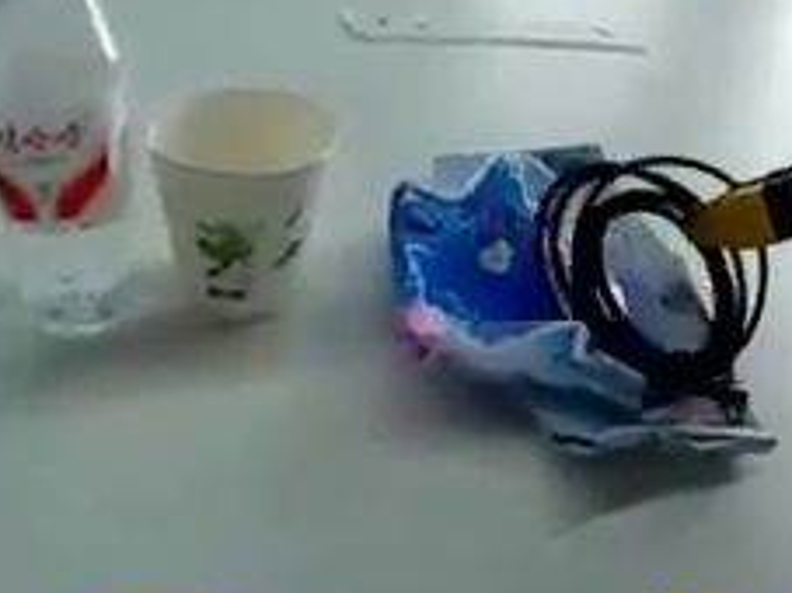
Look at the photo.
1. Can you estimate how long the paper cup @ <238, 190> is? Reply in plain English.
9.2 cm, roughly.
